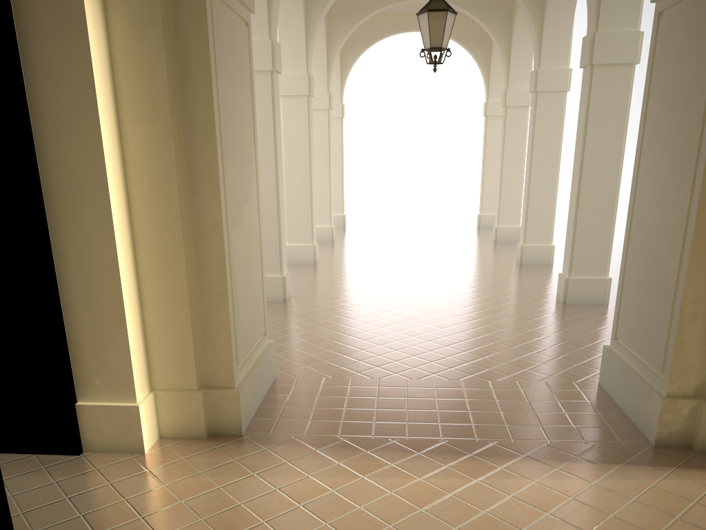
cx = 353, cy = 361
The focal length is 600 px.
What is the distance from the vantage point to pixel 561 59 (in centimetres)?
1223

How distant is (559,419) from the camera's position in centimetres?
556

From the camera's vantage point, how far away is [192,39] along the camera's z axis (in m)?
4.38

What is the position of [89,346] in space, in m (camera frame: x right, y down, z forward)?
(-2.08, -0.12, 4.77)

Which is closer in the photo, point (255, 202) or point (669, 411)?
point (669, 411)

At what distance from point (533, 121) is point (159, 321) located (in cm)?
1050

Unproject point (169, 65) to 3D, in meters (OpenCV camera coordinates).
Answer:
(-1.34, -2.16, 4.41)

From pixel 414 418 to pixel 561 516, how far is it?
1832mm

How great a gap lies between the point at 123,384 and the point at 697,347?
15.1 feet

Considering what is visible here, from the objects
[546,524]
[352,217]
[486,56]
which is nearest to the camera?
[546,524]

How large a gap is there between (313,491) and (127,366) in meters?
1.80

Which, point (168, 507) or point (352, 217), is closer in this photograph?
point (168, 507)

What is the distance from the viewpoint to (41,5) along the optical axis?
4012 millimetres

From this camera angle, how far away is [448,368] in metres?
6.96

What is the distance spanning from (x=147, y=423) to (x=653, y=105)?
5151 mm

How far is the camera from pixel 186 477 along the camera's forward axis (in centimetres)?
462

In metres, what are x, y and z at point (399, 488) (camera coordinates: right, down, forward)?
(0.34, 0.93, 4.43)

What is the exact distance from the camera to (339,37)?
15.9m

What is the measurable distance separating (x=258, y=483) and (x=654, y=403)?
3.32 m

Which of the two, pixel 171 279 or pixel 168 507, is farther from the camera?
pixel 171 279

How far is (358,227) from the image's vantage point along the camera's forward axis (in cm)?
2111

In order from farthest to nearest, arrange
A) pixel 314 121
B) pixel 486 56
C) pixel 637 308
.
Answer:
1. pixel 486 56
2. pixel 314 121
3. pixel 637 308

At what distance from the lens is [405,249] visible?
1595 cm
